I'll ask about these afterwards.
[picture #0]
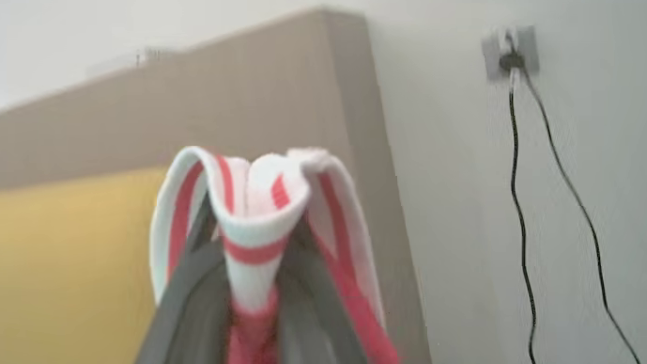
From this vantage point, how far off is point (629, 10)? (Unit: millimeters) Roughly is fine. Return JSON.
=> {"estimate_mm": 861}
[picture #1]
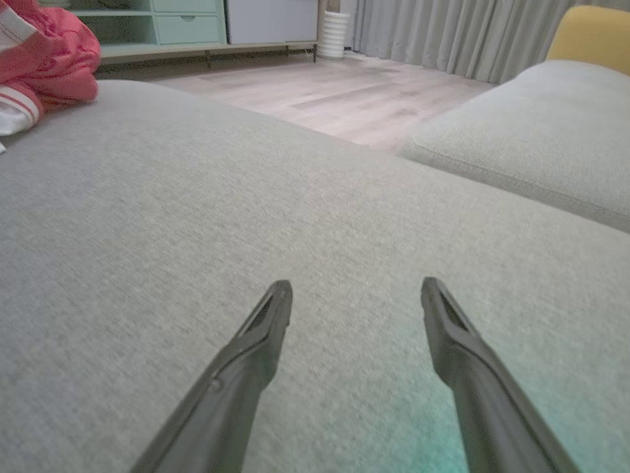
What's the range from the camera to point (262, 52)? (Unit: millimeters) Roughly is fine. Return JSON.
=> {"estimate_mm": 2954}
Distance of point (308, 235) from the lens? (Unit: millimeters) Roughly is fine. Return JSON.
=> {"estimate_mm": 176}
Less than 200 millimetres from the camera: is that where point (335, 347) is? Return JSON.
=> {"estimate": true}
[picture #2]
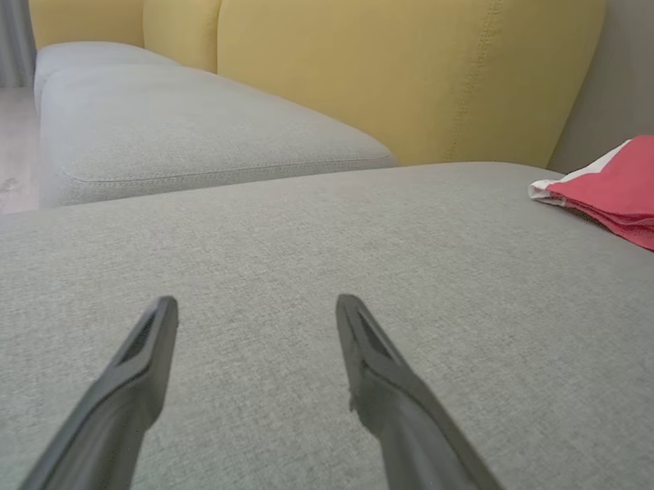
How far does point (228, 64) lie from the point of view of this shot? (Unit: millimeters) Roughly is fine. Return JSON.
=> {"estimate_mm": 1398}
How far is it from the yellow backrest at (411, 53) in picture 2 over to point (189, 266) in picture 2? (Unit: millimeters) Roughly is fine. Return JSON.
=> {"estimate_mm": 662}
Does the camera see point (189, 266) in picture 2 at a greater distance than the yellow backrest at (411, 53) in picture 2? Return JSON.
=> {"estimate": false}
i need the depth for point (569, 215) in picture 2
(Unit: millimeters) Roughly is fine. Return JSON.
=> {"estimate_mm": 388}
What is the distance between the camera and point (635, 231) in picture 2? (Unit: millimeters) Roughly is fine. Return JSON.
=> {"estimate_mm": 361}
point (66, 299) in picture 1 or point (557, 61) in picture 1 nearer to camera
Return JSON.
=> {"estimate": "point (66, 299) in picture 1"}
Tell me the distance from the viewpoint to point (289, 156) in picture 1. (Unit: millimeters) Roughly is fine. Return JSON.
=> {"estimate_mm": 273}
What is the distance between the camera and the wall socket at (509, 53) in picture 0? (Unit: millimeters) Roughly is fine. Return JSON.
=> {"estimate_mm": 938}
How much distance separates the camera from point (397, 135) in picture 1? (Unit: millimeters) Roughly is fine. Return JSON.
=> {"estimate_mm": 1558}
